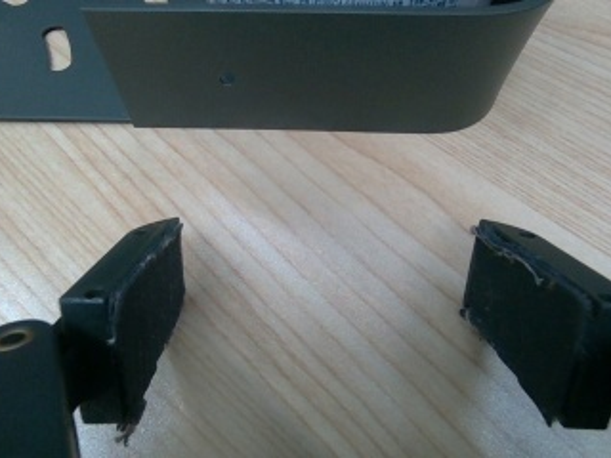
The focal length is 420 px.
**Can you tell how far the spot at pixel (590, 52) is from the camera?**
About 154 mm.

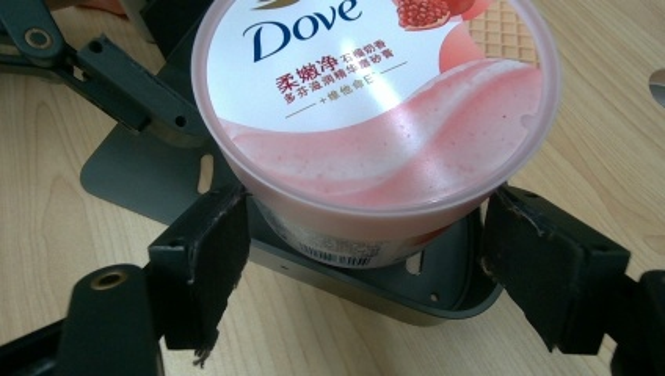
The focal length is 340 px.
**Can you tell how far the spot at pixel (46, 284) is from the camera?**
About 168 mm.

